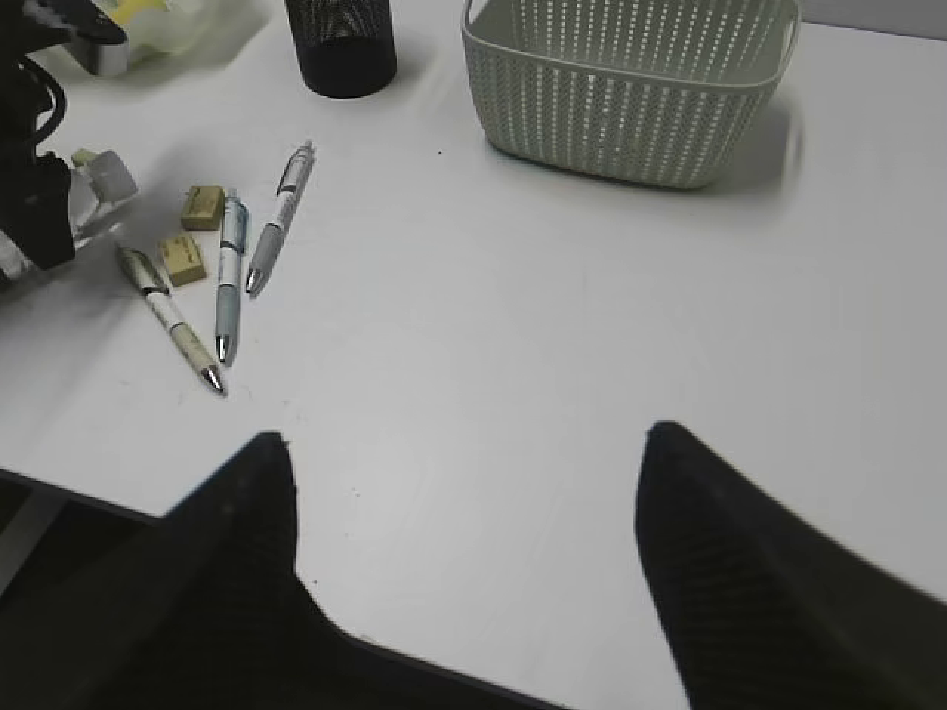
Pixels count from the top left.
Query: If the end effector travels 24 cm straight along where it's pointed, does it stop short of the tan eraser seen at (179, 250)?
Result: Yes
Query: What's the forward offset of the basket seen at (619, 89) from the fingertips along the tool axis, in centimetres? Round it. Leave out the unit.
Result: 35
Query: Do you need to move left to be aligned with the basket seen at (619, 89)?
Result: No
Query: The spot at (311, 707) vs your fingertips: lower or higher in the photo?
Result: Lower
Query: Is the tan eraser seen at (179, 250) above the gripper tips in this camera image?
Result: Yes
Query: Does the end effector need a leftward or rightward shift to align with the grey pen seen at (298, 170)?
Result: left
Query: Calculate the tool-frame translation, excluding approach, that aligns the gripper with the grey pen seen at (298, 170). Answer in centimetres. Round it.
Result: left 11, down 4
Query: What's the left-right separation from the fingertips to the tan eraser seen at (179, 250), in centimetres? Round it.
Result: left 17
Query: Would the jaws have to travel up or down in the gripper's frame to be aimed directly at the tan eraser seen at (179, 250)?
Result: down
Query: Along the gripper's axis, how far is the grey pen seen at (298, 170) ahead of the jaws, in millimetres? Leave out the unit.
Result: 414
